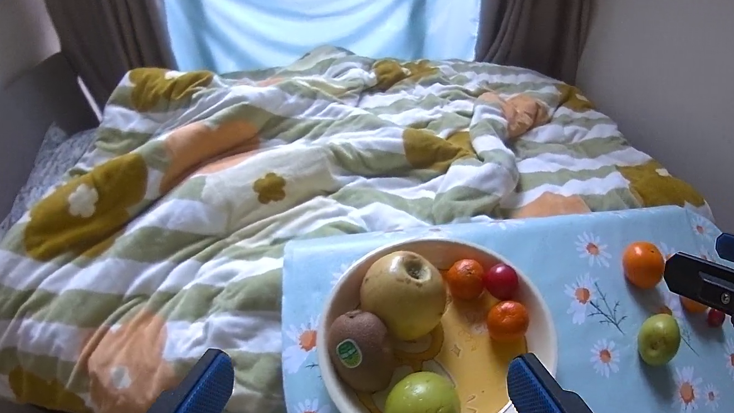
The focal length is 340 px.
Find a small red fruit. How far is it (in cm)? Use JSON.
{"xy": [502, 282], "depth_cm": 28.3}
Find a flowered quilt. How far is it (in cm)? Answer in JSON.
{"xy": [150, 260], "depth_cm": 56.2}
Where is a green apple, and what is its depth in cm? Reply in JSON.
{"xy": [422, 410], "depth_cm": 20.5}
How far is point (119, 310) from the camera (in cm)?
50.8
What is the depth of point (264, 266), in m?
0.560
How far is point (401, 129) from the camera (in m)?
0.726
